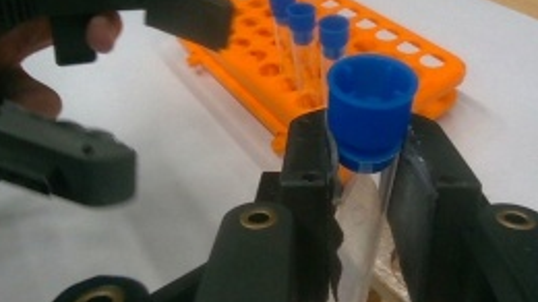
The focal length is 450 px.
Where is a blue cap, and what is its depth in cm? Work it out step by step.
Pixel: (373, 81)
Edge pixels: (372, 54), (372, 170)
Size in the image = 170 - 54 = 116 px
Real size: about 2.0 cm
Depth = focal length * real size / size in the image = 450 * 2.0 / 116 = 7.8 cm
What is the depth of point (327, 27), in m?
0.225
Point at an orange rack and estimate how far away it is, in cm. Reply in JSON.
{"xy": [245, 67], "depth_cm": 32.2}
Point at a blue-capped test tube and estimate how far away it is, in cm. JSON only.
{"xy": [334, 23], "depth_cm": 22.7}
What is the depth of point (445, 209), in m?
0.072
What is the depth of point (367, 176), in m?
0.079
